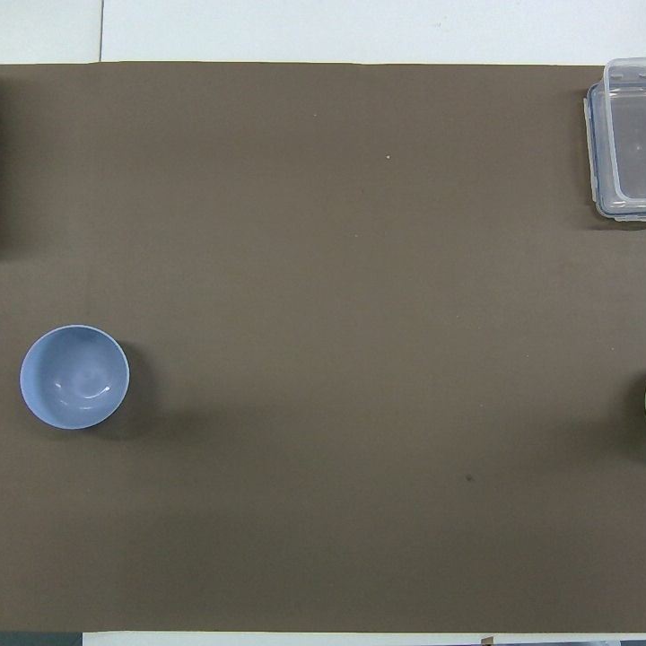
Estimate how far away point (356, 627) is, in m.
0.81
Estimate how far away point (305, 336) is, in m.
0.85
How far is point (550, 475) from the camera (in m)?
0.84
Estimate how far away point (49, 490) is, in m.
0.83
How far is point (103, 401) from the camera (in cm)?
83.5
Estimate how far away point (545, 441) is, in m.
0.84
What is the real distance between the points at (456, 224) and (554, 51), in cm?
29.9
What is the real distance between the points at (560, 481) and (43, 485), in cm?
70.1
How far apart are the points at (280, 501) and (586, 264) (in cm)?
54.1
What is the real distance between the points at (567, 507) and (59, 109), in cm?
90.7
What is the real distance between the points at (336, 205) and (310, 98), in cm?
16.2
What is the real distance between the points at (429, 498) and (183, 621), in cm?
36.4
